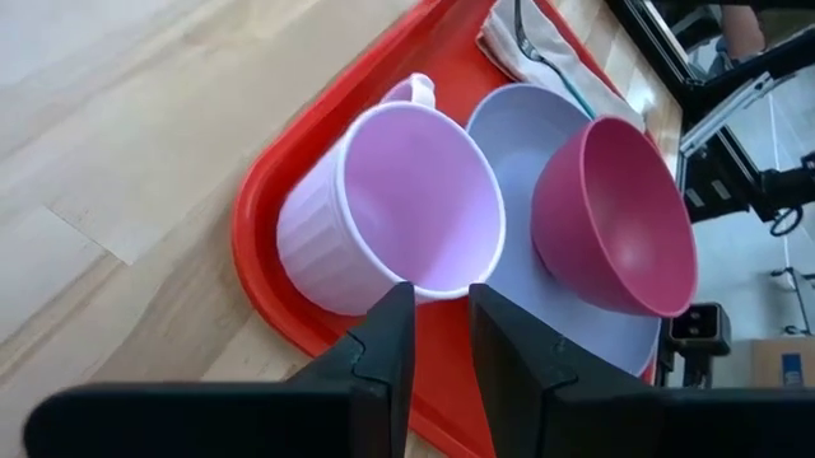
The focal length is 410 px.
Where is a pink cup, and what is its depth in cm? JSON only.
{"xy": [391, 220], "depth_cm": 25.0}
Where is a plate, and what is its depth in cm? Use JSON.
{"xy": [525, 121], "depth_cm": 35.9}
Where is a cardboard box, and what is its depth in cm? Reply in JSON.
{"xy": [782, 355], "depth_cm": 268.3}
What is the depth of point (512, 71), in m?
0.395
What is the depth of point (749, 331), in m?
2.936
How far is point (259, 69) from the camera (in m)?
0.250
